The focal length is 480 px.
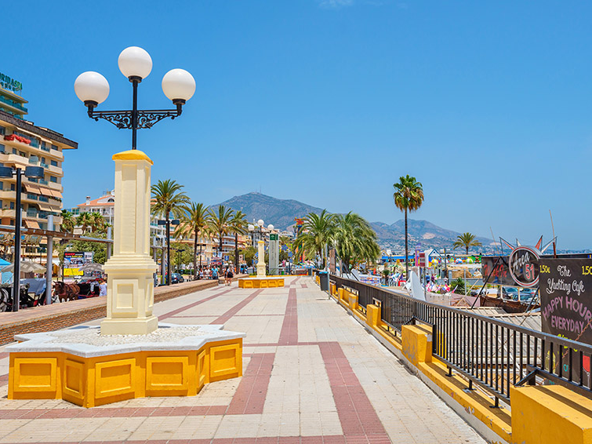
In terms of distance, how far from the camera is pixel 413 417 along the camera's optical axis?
216 inches

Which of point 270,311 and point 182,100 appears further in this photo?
point 270,311

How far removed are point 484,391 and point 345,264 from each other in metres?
40.9

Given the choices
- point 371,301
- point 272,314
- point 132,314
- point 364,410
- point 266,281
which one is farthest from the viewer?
point 266,281

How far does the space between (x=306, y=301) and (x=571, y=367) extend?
19.4m

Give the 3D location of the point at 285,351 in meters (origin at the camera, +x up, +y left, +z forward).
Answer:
(-2.71, 0.21, 9.98)

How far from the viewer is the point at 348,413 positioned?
18.5 feet

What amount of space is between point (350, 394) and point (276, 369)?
208 cm

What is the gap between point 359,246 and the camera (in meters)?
46.9

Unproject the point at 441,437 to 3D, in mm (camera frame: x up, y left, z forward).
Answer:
(-2199, -1491, 4818)

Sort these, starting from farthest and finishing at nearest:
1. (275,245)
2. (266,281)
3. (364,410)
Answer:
(275,245) > (266,281) > (364,410)

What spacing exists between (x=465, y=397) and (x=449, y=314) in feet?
4.86

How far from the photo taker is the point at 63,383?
630cm

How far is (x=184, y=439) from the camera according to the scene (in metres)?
4.84

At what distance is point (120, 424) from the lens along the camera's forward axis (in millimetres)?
5314

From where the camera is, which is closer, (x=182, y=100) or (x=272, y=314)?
(x=182, y=100)

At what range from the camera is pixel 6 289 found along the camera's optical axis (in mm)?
15718

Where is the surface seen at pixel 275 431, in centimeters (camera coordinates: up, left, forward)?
(-223, 21, 507)

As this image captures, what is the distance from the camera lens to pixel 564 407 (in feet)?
11.1

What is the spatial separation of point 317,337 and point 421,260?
21.9 meters

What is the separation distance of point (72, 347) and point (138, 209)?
220 cm

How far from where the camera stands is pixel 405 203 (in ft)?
165

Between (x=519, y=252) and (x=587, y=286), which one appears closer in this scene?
(x=587, y=286)
